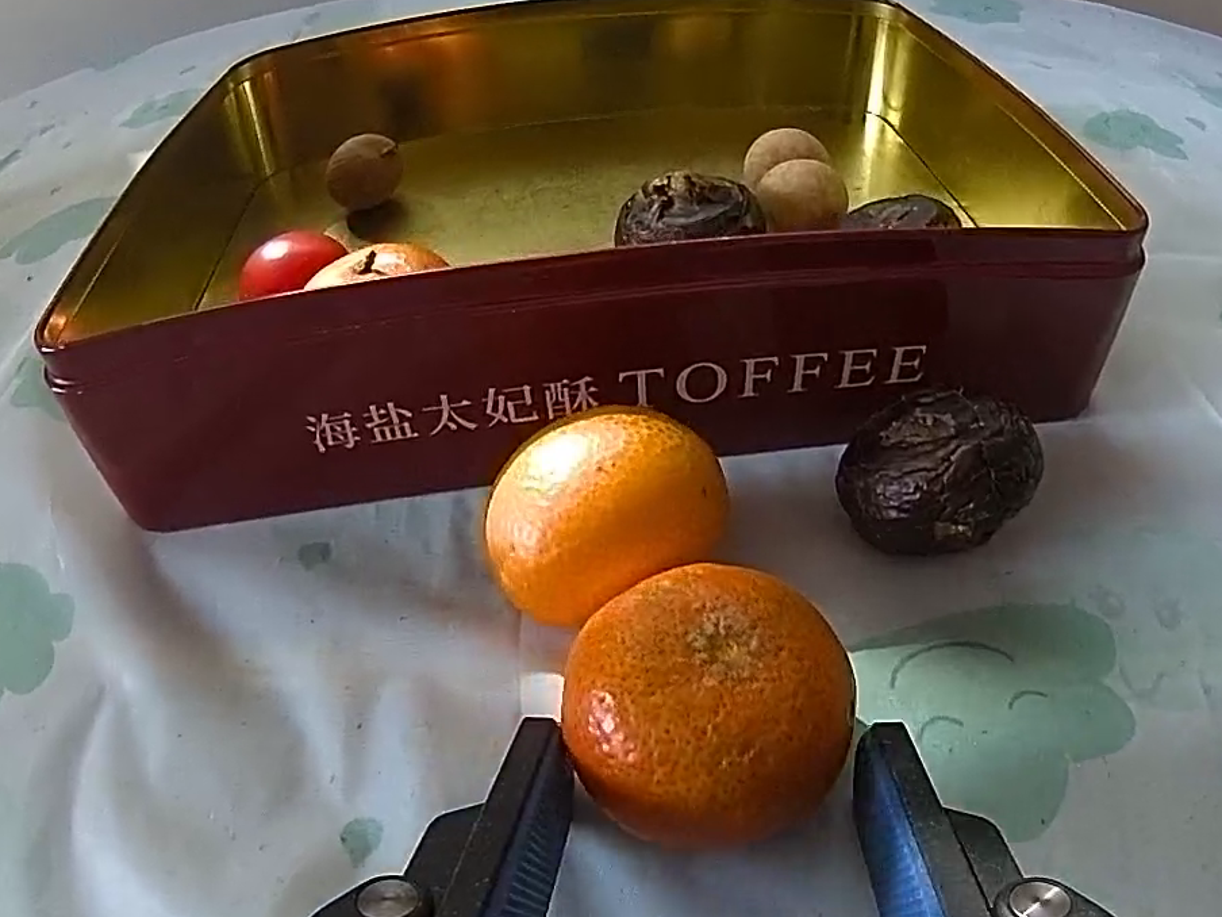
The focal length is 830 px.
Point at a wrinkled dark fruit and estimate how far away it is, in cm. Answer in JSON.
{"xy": [941, 467], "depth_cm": 13.8}
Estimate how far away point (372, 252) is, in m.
0.161
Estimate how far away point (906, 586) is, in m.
0.154
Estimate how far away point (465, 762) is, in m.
0.128
